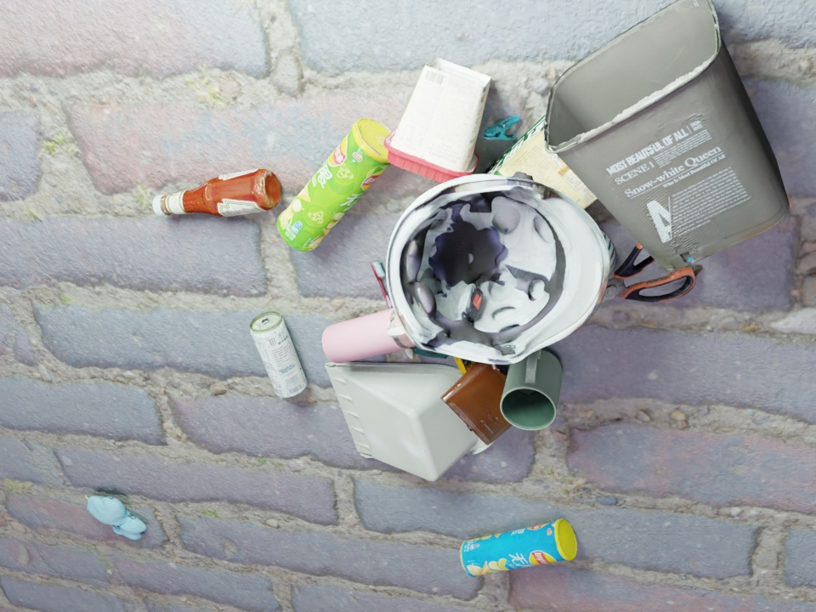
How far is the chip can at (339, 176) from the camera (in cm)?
108.3
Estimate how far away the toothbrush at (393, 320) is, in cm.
121.8
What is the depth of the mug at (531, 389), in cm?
116.1
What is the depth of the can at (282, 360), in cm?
131.7
